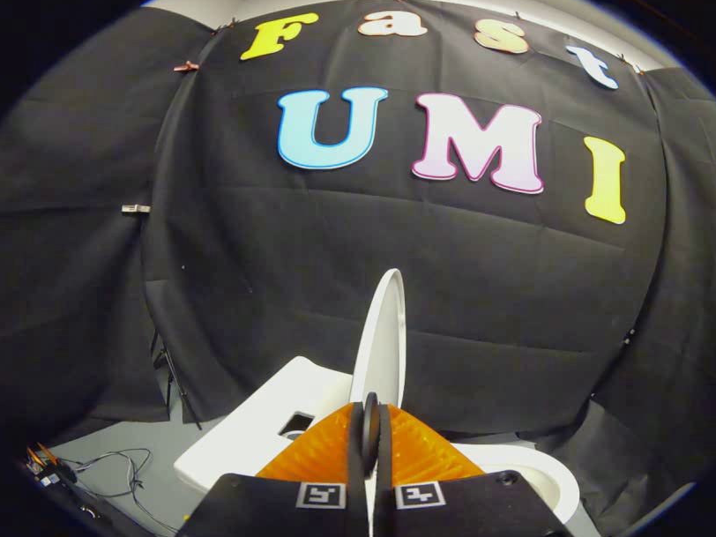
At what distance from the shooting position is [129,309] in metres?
0.77

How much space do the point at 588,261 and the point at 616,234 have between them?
0.16m

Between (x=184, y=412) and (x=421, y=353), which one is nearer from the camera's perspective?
(x=421, y=353)

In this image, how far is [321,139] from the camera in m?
0.73

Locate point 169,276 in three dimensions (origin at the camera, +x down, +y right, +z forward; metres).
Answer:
(0.016, -0.648, 0.844)

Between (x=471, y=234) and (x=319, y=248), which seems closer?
(x=471, y=234)

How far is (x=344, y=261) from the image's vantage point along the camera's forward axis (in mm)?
734

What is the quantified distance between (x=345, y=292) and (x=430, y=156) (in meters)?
0.46

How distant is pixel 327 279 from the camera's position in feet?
2.44

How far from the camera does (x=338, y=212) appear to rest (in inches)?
28.70

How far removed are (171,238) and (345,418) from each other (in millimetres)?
979

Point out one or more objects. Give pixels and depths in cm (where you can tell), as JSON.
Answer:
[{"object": "toilet bowl", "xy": [550, 487]}, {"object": "grey floor", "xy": [153, 473]}, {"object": "toilet lid", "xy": [383, 337]}, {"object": "black cloth wall", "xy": [506, 315], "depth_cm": 66.1}]

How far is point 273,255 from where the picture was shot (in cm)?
77.4

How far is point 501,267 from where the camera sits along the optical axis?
65.9 cm

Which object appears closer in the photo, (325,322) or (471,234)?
(471,234)

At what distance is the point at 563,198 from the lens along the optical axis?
2.020ft

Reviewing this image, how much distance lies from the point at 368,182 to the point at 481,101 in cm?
44.0

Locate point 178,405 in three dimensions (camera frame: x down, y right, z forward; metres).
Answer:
(0.678, -0.828, 0.979)
